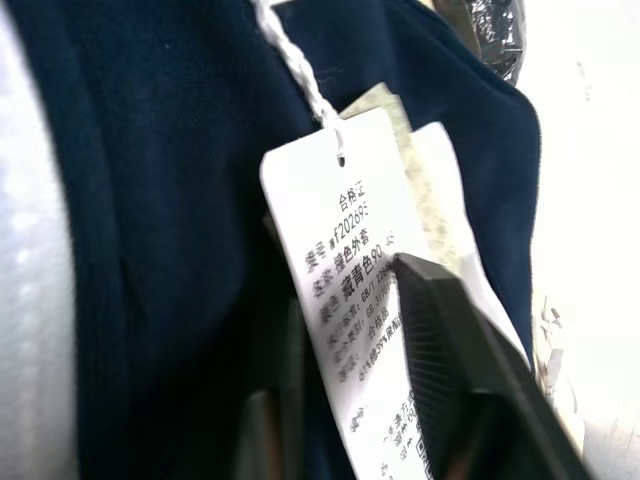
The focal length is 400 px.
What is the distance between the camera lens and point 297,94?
0.091 m

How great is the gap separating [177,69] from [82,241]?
1.45 inches

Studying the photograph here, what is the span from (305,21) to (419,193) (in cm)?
6.2

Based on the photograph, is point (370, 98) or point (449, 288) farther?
point (370, 98)

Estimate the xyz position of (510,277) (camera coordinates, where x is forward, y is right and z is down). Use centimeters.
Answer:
(15.9, 7.9, 1.5)

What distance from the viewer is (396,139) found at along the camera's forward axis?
112mm

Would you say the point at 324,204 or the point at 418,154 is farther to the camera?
the point at 418,154

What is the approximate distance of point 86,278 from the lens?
62 millimetres

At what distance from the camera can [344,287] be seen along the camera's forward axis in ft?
0.282

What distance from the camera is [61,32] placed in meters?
0.061

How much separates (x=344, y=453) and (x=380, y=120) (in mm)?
82

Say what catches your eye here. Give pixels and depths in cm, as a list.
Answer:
- white paper tag [334, 231]: 8.3 cm

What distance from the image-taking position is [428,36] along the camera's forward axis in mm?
130

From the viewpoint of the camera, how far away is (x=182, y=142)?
0.248 ft

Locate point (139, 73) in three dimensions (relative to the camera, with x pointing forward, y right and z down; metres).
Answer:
(0.070, -0.031, -0.030)

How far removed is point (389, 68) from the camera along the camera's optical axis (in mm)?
121

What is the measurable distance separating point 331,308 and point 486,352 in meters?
0.031
